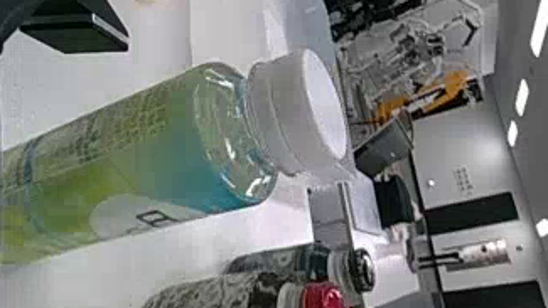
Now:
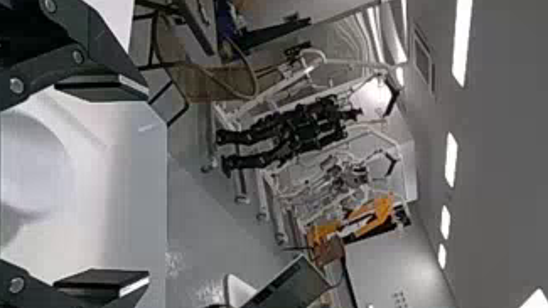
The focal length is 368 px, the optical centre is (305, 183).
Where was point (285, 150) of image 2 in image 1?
[359, 21]
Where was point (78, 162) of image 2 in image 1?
[275, 37]
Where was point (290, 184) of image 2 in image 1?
[357, 57]
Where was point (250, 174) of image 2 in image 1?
hidden
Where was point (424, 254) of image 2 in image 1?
[492, 132]
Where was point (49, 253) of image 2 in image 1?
hidden
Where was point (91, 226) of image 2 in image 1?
hidden
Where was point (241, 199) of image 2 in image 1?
hidden
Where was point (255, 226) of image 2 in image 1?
hidden
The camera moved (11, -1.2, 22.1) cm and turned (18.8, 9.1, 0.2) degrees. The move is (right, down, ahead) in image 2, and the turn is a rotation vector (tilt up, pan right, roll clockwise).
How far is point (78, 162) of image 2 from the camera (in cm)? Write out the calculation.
Same point in image 1: (275, 37)
Lens distortion: small
Corrected for the turn = (275, 37) rotated by (-18.8, -9.1, -0.2) degrees = (218, 163)
Shift in x = 218 - 78 = 140 px
Pixels from centre = 218 - 305 = -87 px
Depth = (focal length * move right - pixels from centre * move ahead) / shift = (368 * 11 - (-87) * 22.1) / 140 = (4048 - (-1922.7)) / 140 = 5970.7 / 140 = 42.6 cm
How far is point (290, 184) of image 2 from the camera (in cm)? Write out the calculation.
Same point in image 1: (357, 57)
Lens distortion: small
Corrected for the turn = (357, 57) rotated by (-18.8, -9.1, -0.2) degrees = (296, 183)
Shift in x = 296 - 290 = 6 px, too small to triangulate
Depth ≈ 503.7 cm
